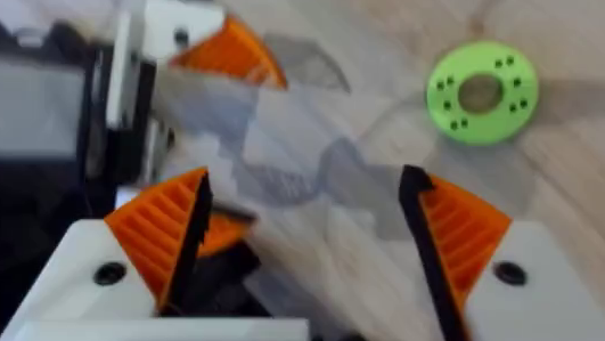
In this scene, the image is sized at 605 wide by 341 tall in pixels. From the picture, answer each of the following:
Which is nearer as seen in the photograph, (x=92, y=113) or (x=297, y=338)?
(x=297, y=338)

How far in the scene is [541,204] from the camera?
377mm

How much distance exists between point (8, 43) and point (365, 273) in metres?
0.52

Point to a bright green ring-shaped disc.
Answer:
(482,92)

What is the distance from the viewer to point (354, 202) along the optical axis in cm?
42.7

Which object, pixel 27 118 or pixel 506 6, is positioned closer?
pixel 27 118

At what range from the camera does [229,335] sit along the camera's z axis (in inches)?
5.17

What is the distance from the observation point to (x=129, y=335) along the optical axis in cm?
13.4

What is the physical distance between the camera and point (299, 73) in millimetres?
417

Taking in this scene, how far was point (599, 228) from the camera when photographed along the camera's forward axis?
36.7 cm

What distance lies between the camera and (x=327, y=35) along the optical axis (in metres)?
0.40

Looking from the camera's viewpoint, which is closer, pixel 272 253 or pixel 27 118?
pixel 27 118

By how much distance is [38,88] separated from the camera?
0.799ft

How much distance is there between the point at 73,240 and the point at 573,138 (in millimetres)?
382

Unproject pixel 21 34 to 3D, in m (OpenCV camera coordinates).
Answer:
(-0.348, -0.168, 0.510)

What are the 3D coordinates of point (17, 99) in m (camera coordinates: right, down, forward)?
(-0.163, -0.040, 0.236)

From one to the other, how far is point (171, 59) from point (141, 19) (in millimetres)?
29

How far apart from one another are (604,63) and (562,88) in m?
0.04
